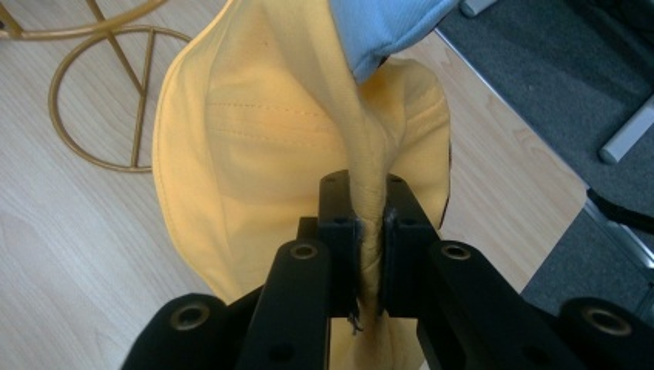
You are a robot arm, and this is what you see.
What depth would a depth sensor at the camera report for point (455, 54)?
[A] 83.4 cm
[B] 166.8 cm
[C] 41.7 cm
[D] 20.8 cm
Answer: C
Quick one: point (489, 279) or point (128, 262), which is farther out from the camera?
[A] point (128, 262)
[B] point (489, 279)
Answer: A
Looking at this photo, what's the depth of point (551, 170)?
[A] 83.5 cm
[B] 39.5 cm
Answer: B
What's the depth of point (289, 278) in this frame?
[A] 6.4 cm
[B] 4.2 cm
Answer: A
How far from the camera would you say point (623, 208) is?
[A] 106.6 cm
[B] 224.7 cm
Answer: A
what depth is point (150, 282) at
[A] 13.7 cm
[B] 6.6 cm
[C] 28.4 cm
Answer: C
